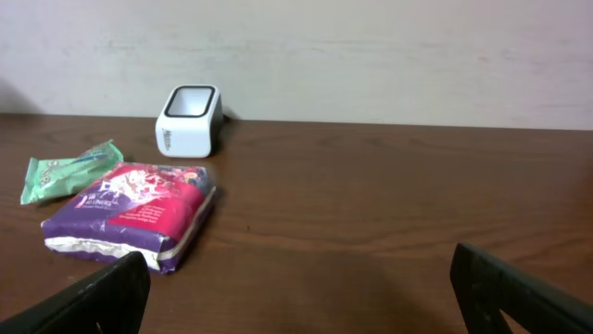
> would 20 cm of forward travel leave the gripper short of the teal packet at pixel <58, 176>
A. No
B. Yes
B
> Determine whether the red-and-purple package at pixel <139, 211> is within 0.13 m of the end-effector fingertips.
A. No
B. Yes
A
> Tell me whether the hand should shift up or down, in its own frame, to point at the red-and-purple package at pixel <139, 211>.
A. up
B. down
B
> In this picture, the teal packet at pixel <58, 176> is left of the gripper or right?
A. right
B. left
B
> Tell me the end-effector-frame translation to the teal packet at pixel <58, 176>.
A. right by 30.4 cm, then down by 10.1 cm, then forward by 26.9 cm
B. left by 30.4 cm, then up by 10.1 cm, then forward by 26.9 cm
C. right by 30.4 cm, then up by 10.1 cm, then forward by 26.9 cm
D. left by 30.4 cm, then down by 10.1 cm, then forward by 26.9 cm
D
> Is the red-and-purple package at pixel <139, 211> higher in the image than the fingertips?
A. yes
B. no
A
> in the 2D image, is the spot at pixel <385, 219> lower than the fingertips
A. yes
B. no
B
